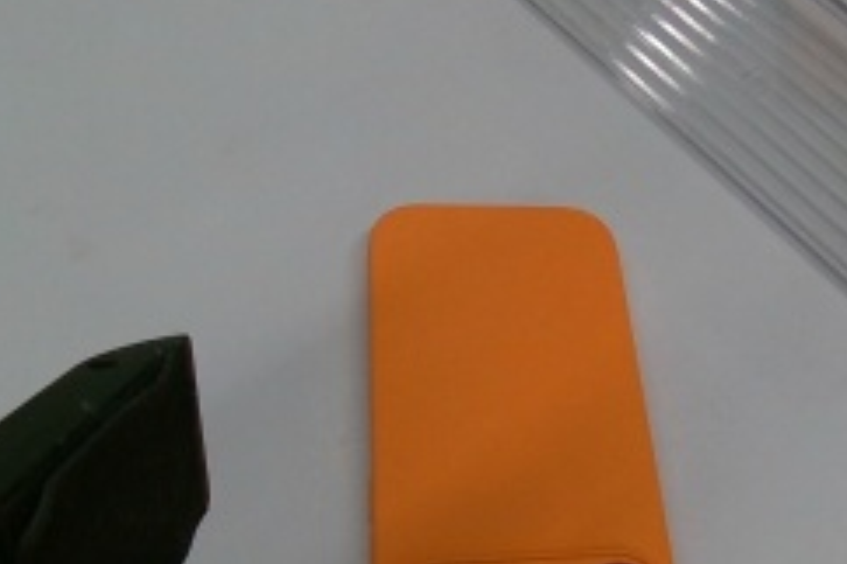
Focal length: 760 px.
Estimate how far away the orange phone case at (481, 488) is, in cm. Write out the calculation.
Real size ≈ 7.5 cm
Edges: (373, 493), (660, 480)
Size in the image = √((660 − 373)² + (493 − 480)²) = 287 px
Depth = focal length × real size / size in the image = 760 × 7.5 / 287 = 19.9 cm
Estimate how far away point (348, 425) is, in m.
0.21
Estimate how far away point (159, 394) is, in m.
0.07
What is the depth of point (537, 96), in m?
0.27
